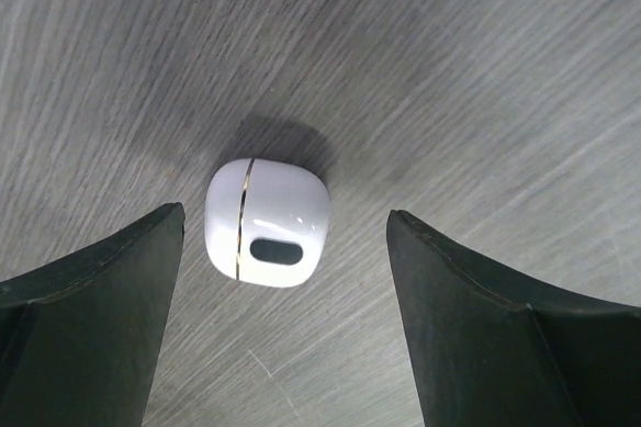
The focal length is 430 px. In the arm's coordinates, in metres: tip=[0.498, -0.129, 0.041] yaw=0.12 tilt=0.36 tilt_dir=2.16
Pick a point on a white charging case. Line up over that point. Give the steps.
White charging case: at (266, 209)
Spot straight below the gripper: (283, 217)
Offset right in the image ≈ -0.004 m
Offset up in the image ≈ 0.007 m
Image right, in the arm's axes = (cos(yaw), sin(yaw)) = (cos(0.12), sin(0.12)) = (0.993, 0.120)
Image up, in the arm's axes = (-sin(yaw), cos(yaw)) = (-0.120, 0.993)
Move = offset right · image right + offset up · image up = -0.004 · (0.993, 0.120) + 0.007 · (-0.120, 0.993) = (-0.005, 0.006) m
Goal = tip + move = (0.498, -0.129) + (-0.005, 0.006) = (0.493, -0.123) m
Length of the move = √((-0.005)² + 0.006²) = 0.008 m
Lined up to begin with (within 0.02 m)? 0.008 < 0.02, so yes
